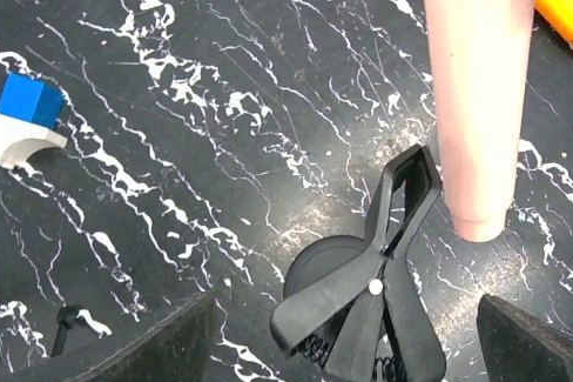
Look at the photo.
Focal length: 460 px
Q: lateral delta fingertips to the smooth cylindrical handle near <479, 2>
[A] 37 millimeters to the left
[B] 37 millimeters to the right
A: B
Q: How deep is the smooth cylindrical handle near <479, 2> relative to the fingertips, in the gripper's pointing direction?
[A] 114 millimeters
[B] 52 millimeters
A: B
